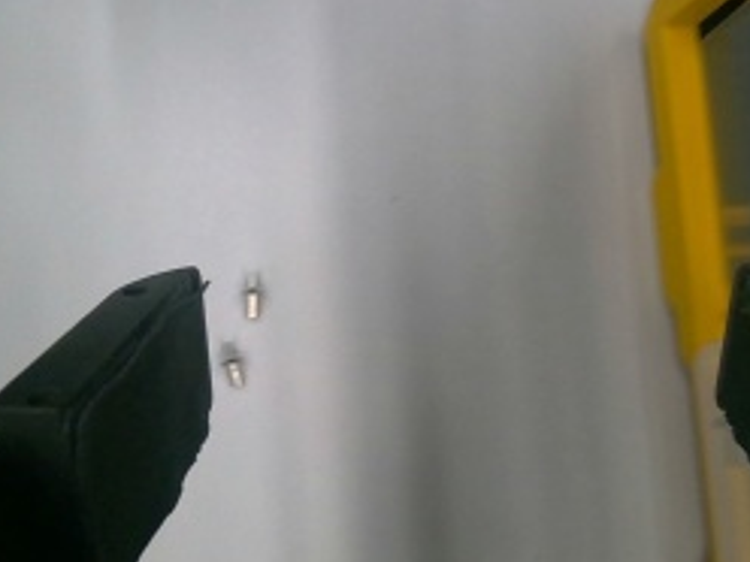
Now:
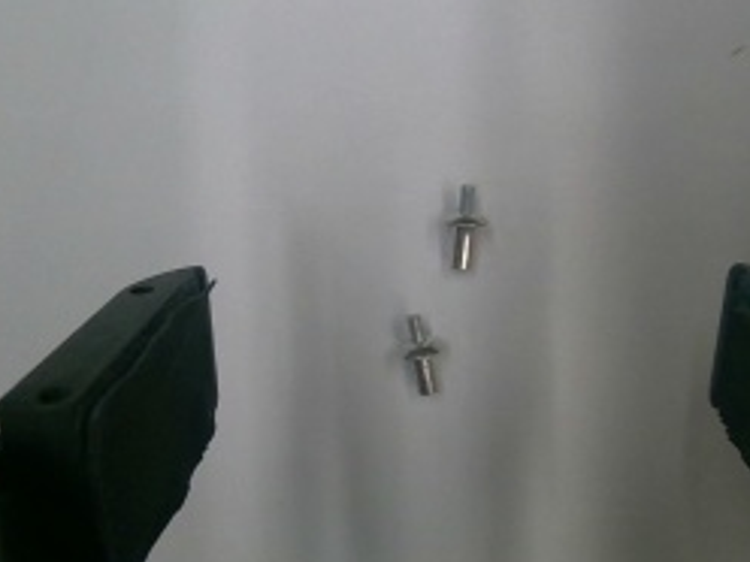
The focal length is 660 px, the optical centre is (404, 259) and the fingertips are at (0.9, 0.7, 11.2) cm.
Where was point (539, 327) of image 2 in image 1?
[299, 348]
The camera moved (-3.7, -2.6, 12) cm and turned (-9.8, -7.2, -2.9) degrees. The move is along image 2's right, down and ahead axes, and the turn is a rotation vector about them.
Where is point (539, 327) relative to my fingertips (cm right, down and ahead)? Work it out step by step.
Same point in image 1: (299, 348)
Lens distortion: small
Without the rotation = (299, 348) rotated by (9.8, 7.2, 2.9) degrees = (382, 231)
Disparity in x = 382 - 539 = -157 px
Pixels from centre = 382 - 404 = -22 px
Depth = (focal length * move right - pixels from centre * move ahead) / disparity = (660 * (-3.7) - (-22) * 12) / (-157) = (-2442 - (-264)) / (-157) = -2178 / (-157) = 13.9 cm
Right of the camera = (x - centre x) * depth / focal length = (539 - 404) * 13.9 / 660 = 2.8 cm
Down from the camera = (y - centre y) * depth / focal length = (327 - 259) * 13.9 / 660 = 1.4 cm
From the fingertips = (right, down, depth) - fingertips = (2.8, 1.4, 13.9) - (0.9, 0.7, 11.2) = (1.9, 0.7, 2.7) cm
Would closing now pinch that exact spot? no
